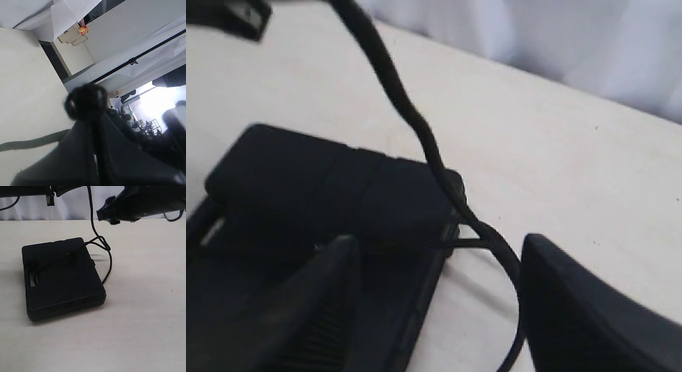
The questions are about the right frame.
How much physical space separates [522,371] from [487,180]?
0.169 meters

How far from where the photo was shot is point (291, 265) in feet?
1.060

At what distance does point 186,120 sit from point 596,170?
0.448 metres

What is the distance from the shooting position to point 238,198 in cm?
35.4

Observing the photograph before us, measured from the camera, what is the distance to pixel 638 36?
39.8 centimetres

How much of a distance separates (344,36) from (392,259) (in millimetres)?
353

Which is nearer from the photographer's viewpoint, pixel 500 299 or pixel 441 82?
pixel 500 299

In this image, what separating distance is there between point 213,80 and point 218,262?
0.897ft

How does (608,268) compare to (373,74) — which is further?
(373,74)

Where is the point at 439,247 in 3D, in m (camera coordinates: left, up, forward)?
(-0.004, -0.047, 0.318)

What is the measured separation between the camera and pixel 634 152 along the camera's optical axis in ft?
1.381

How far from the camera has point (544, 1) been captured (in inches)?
16.56

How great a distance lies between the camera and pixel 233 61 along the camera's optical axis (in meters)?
0.525

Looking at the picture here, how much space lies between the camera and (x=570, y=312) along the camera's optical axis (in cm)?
8.9

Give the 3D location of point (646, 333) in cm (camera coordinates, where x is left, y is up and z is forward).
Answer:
(-3.6, -2.5, 7.4)

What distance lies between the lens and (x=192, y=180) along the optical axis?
0.425 meters

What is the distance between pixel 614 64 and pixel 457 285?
0.281 m

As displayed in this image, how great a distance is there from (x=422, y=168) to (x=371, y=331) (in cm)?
13.9

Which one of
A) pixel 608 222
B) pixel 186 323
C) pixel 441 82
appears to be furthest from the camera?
pixel 441 82

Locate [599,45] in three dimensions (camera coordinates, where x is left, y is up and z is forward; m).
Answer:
(-0.168, 0.144, 0.427)

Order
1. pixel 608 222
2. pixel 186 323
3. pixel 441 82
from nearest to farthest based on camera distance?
pixel 186 323
pixel 608 222
pixel 441 82

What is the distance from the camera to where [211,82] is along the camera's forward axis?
505 millimetres
